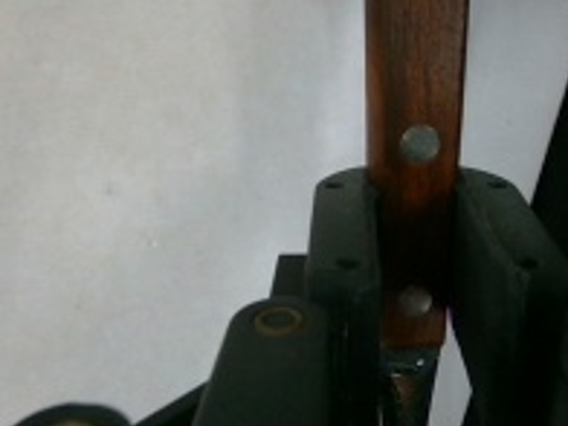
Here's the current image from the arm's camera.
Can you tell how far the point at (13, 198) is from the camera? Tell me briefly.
137 millimeters, roughly.
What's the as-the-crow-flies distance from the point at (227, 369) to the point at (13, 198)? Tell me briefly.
Straight line: 92 millimeters.
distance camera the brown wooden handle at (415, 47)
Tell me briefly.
About 75 millimeters.
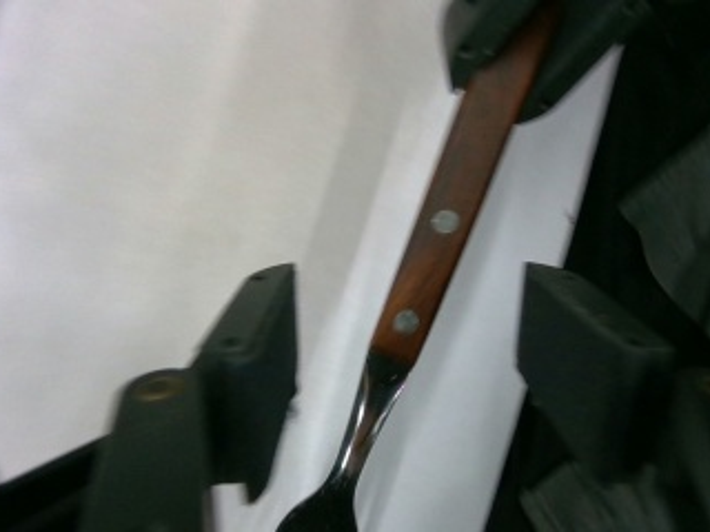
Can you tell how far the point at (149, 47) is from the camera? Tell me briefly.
174 millimeters, roughly.
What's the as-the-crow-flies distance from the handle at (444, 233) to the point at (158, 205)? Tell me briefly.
Straight line: 106 millimeters.
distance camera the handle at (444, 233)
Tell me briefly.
About 118 millimeters.
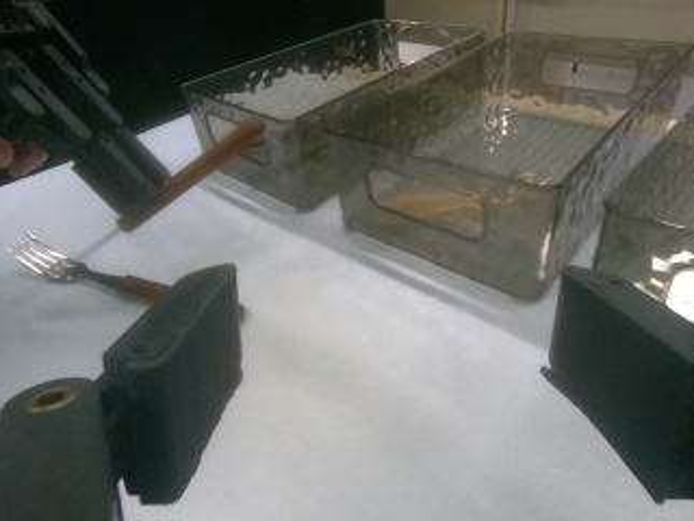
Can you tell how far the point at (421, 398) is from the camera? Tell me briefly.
228 millimeters, roughly.
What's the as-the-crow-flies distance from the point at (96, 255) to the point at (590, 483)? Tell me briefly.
Straight line: 348 millimeters.
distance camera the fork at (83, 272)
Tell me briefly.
About 335 millimeters.
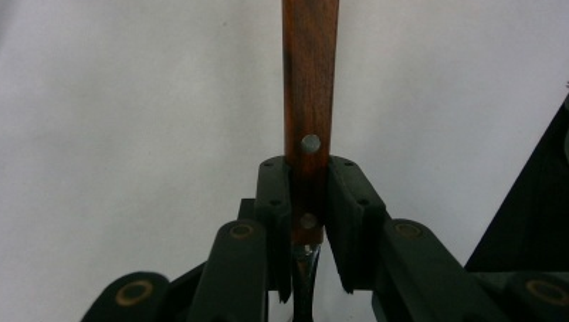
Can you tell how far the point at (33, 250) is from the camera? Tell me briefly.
127 millimeters, roughly.
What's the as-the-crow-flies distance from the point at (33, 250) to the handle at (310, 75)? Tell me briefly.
Straight line: 136 millimeters.
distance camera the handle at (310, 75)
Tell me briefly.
About 77 millimeters.
